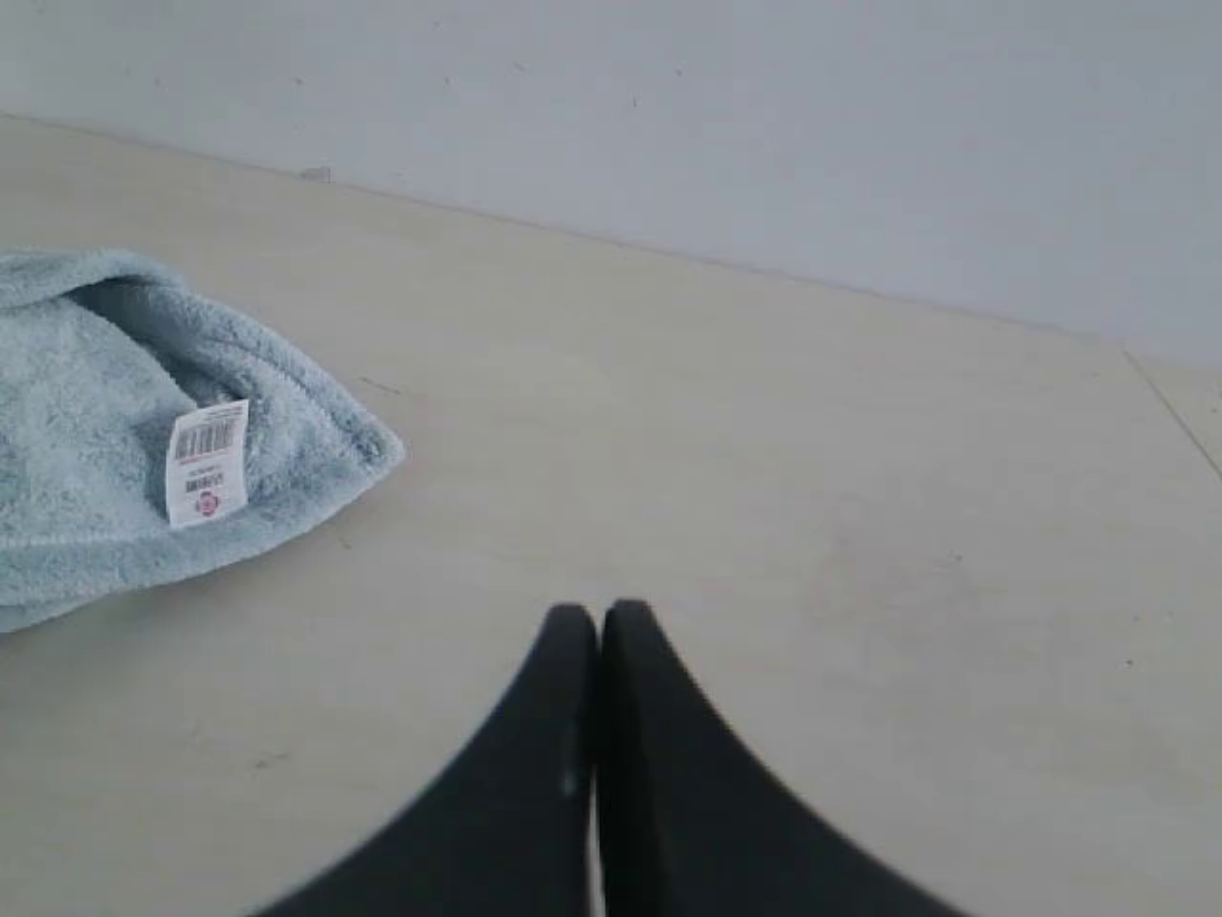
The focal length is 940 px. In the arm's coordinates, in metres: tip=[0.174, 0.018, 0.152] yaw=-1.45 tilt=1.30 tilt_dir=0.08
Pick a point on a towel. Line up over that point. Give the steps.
Towel: at (115, 430)
Where the gripper would land: below the image
Error right in the image ≈ -0.179 m
Error up in the image ≈ 0.241 m
Image right, in the arm's axes = (cos(yaw), sin(yaw)) = (cos(-1.45), sin(-1.45)) = (0.121, -0.993)
Image up, in the arm's axes = (-sin(yaw), cos(yaw)) = (0.993, 0.121)
Move = error right × image right + error up × image up = -0.179 × (0.121, -0.993) + 0.241 × (0.993, 0.121) = (0.218, 0.207) m
Target = tip + move = (0.174, 0.018) + (0.218, 0.207) = (0.392, 0.225) m
Distance to move = √(0.218² + 0.207²) = 0.301 m
Lined up to begin with (within 0.02 m)? 0.301 ≥ 0.02, so no
